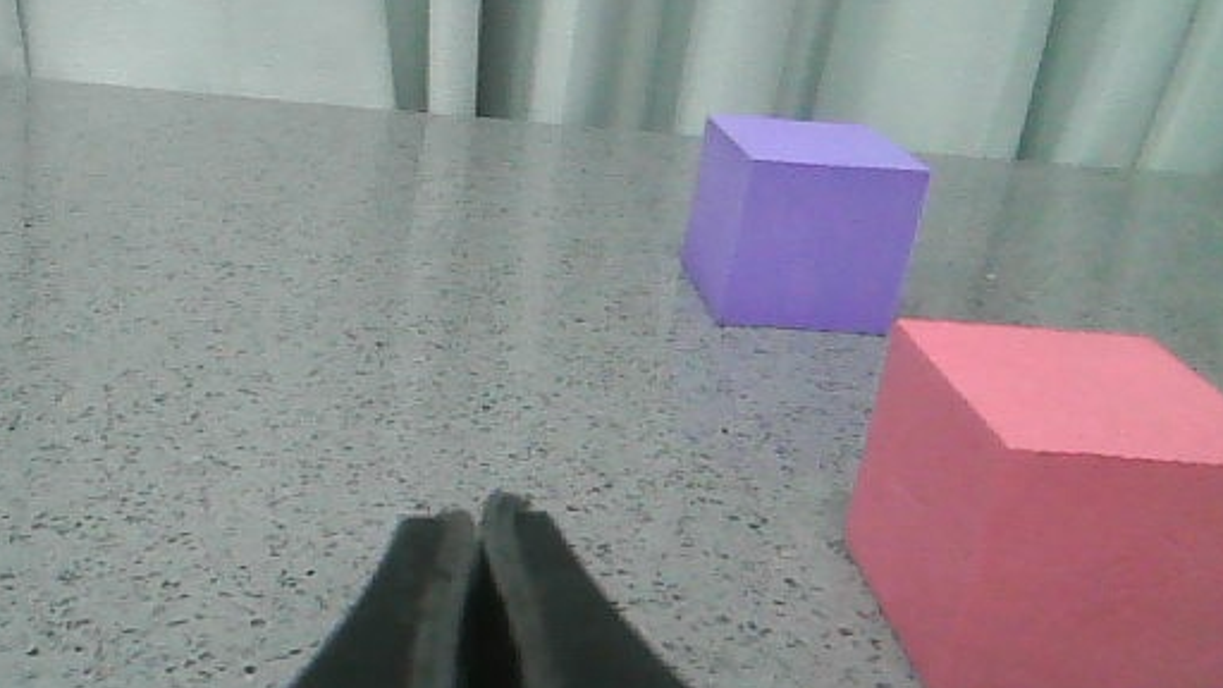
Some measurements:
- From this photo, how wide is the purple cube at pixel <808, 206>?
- 3.1 in
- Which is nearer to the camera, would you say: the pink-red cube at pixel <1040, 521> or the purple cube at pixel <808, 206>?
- the pink-red cube
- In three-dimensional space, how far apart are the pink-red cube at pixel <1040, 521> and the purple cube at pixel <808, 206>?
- 7.2 in
